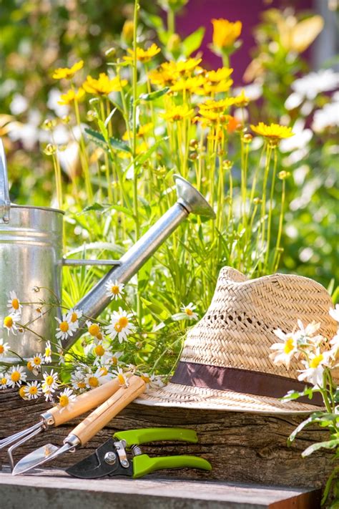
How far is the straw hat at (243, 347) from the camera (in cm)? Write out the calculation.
Opposite edges: (138, 403), (320, 403)
True span across the view: about 24.6 cm
Apparent span = 320 - 138 = 182 px
Focal length: about 1870 px
Depth = focal length * true span / apparent span = 1870 * 24.6 / 182 = 252.8 cm
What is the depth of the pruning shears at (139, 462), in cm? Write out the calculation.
Opposite edges: (67, 473), (206, 459)
True span across the view: about 18.3 cm
Apparent span = sqrt((206 - 67)^2 + (473 - 459)^2) = 140 px
Depth = focal length * true span / apparent span = 1870 * 18.3 / 140 = 244.4 cm
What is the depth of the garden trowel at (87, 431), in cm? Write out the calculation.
Opposite edges: (16, 475), (143, 378)
True span across the view: about 21.2 cm
Apparent span = sqrt((143 - 16)^2 + (475 - 378)^2) = 160 px
Depth = focal length * true span / apparent span = 1870 * 21.2 / 160 = 247.8 cm
